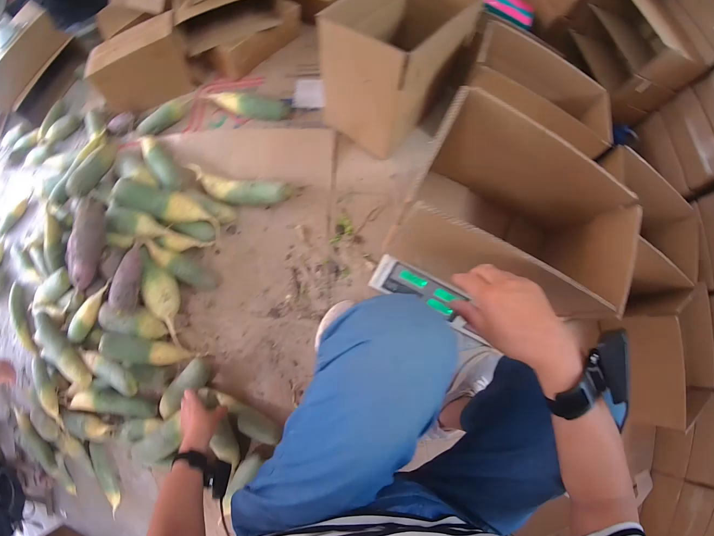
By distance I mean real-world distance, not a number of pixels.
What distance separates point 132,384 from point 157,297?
193mm

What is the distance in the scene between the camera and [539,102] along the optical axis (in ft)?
1.680

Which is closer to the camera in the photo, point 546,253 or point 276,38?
point 546,253

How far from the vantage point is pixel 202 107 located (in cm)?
76.8

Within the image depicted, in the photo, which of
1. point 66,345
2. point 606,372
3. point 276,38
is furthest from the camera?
point 276,38

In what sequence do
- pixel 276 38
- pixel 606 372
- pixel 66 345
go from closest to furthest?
pixel 606 372
pixel 66 345
pixel 276 38

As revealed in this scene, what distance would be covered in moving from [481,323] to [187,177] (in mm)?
692

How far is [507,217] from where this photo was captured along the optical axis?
2.117 feet

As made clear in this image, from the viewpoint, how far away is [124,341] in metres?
0.550

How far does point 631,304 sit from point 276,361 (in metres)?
0.817

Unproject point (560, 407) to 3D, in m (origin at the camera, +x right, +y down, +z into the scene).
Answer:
(0.193, 0.132, 0.254)

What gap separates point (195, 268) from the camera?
0.667 m

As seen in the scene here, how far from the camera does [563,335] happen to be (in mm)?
267

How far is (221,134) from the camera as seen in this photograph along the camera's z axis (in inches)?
28.15

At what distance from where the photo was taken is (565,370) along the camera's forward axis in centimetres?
25.4

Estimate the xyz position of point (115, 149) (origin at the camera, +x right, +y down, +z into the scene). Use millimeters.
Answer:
(-629, -309, 661)

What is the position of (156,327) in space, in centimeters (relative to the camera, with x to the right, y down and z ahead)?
(-43.3, 12.9, 62.2)

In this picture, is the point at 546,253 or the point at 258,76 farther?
the point at 258,76

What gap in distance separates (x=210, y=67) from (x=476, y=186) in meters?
0.841

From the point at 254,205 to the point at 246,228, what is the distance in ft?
0.181

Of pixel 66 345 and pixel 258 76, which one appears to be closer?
pixel 66 345

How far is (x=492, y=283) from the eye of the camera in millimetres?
328

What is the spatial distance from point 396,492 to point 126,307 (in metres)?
0.594
